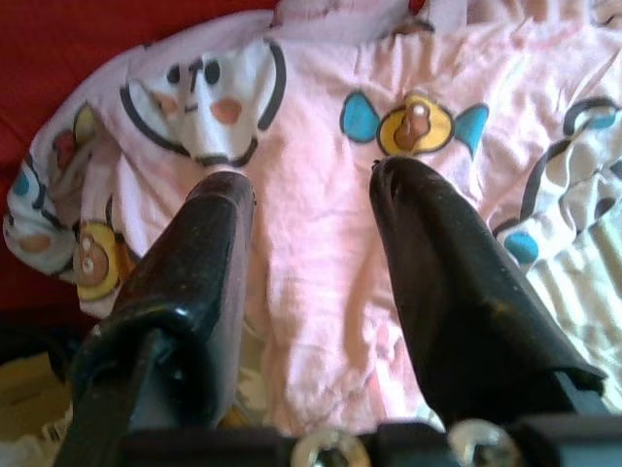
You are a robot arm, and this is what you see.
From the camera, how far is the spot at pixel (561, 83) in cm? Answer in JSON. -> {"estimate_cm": 34.8}
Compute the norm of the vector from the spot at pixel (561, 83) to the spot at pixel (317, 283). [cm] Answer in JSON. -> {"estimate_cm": 28.8}
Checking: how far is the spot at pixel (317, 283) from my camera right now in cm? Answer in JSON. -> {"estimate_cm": 29.6}
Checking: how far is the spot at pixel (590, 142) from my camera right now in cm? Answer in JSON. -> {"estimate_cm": 32.5}
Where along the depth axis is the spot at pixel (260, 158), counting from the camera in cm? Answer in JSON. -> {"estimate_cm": 32.9}
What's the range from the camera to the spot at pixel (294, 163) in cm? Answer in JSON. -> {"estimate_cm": 32.5}
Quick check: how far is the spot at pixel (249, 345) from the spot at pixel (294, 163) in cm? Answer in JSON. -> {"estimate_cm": 16.1}
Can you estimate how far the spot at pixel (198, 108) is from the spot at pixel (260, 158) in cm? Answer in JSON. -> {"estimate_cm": 7.4}
